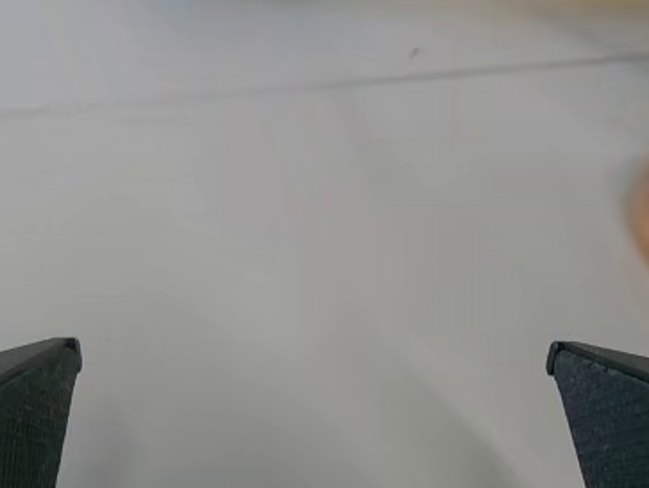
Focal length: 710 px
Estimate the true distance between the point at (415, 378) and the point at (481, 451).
23 millimetres
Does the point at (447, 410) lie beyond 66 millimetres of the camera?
yes
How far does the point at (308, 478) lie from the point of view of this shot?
140 millimetres
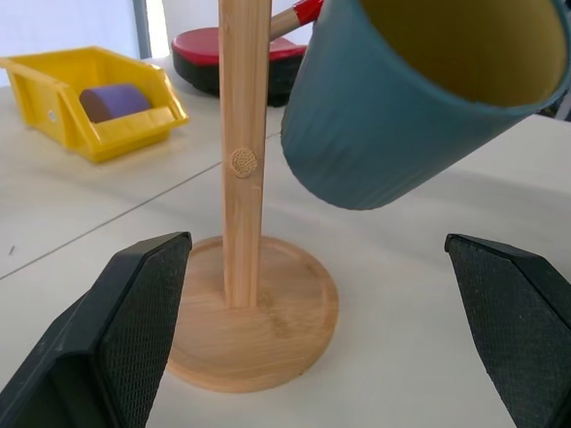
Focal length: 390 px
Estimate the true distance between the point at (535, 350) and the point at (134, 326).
72 millimetres
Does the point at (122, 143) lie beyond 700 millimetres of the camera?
no
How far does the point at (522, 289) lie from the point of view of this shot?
71 millimetres
